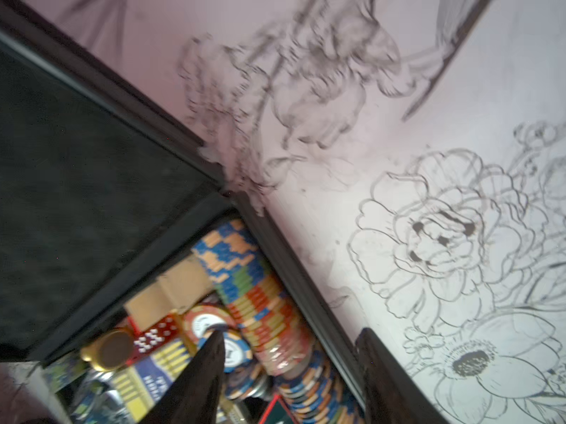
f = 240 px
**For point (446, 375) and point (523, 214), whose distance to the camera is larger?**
Point (446, 375)

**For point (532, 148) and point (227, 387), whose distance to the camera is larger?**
Point (227, 387)

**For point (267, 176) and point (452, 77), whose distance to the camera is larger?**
Point (267, 176)

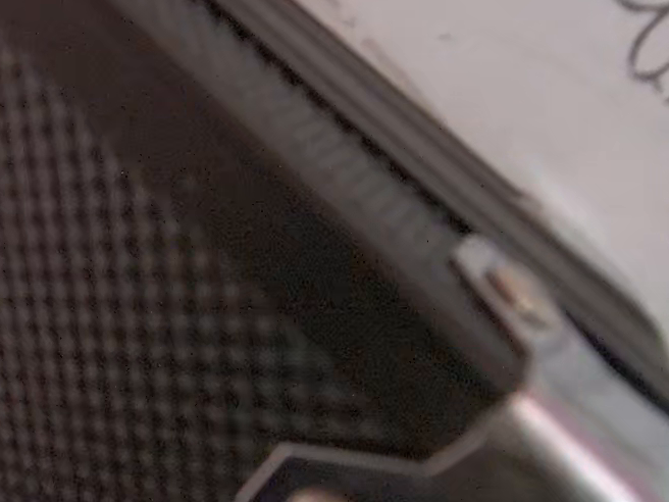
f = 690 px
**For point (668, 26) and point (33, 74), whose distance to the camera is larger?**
Point (668, 26)

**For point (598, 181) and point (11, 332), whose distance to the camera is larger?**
Point (598, 181)

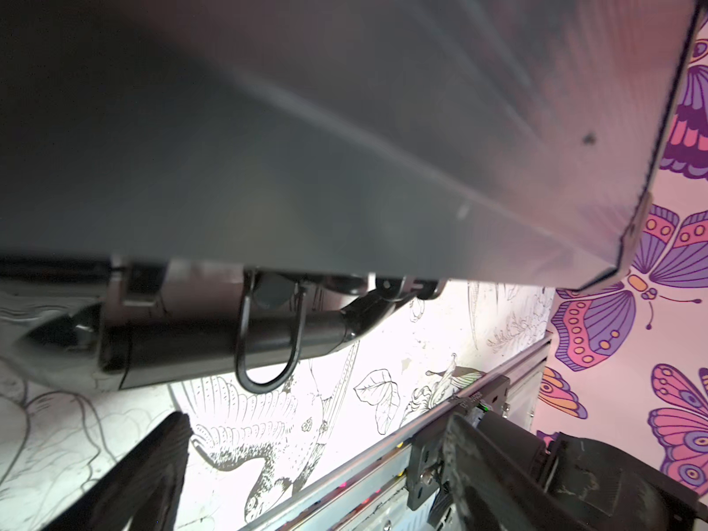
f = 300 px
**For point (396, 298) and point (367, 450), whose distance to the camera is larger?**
Point (367, 450)

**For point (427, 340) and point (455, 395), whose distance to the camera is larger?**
Point (455, 395)

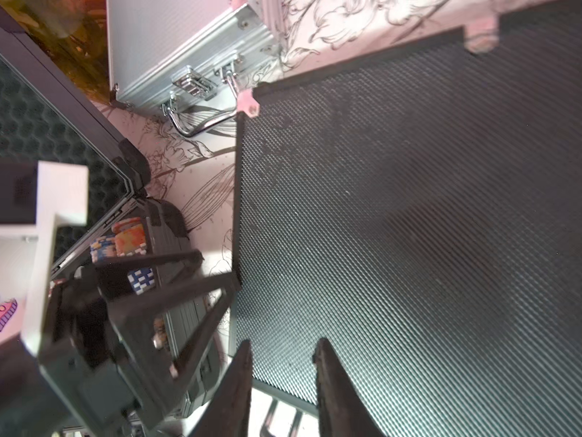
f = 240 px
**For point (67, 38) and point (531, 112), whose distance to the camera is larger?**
Point (67, 38)

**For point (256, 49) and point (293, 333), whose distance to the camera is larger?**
Point (256, 49)

